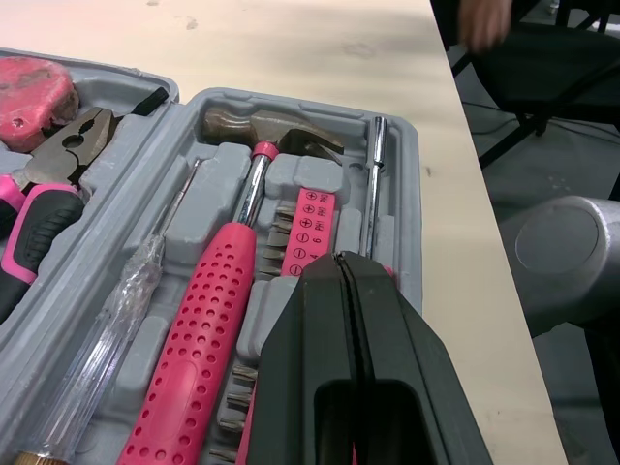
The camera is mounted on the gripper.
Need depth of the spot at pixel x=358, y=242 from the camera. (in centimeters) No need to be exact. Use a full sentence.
The camera sees the spot at pixel x=358, y=242 at a depth of 15 cm.

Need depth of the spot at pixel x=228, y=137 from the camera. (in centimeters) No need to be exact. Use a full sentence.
The camera sees the spot at pixel x=228, y=137 at a depth of 20 cm.

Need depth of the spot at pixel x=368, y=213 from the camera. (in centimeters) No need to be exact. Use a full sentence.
The camera sees the spot at pixel x=368, y=213 at a depth of 16 cm.

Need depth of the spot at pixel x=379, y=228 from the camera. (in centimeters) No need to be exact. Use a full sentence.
The camera sees the spot at pixel x=379, y=228 at a depth of 16 cm.

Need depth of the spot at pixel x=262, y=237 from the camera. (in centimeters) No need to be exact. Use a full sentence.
The camera sees the spot at pixel x=262, y=237 at a depth of 16 cm.

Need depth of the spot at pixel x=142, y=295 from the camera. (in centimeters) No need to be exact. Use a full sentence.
The camera sees the spot at pixel x=142, y=295 at a depth of 13 cm.

